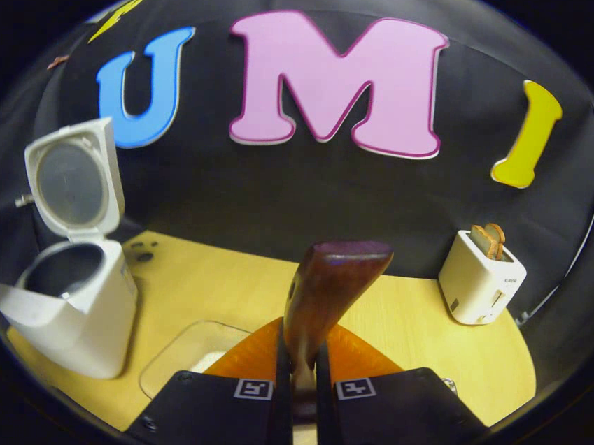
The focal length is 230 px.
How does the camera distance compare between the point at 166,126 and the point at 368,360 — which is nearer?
the point at 368,360

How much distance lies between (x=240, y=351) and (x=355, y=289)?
0.230ft

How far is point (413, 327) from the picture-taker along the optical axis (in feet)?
1.157

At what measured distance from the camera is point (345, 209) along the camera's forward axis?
0.434 meters

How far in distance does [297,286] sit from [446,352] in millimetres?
416

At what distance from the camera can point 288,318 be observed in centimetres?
8.5

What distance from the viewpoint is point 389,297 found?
0.439 m

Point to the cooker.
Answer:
(77, 295)

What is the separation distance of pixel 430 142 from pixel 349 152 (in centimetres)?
14.5

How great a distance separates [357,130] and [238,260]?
435 millimetres

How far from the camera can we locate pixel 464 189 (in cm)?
36.2

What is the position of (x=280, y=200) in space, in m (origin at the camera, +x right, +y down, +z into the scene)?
(-0.032, -0.049, 0.443)

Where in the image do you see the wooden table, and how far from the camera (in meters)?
(209, 295), 0.422 meters

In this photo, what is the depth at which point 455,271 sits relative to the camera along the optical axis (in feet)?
1.331

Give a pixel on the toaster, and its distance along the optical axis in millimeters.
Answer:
(478, 281), 305 millimeters

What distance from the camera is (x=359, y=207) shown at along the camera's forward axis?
426 millimetres

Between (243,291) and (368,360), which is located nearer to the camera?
(368,360)

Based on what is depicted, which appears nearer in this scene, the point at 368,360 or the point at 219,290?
the point at 368,360

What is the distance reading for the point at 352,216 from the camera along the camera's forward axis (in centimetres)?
44.2

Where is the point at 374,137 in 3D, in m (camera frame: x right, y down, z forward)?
(0.125, -0.154, 0.323)
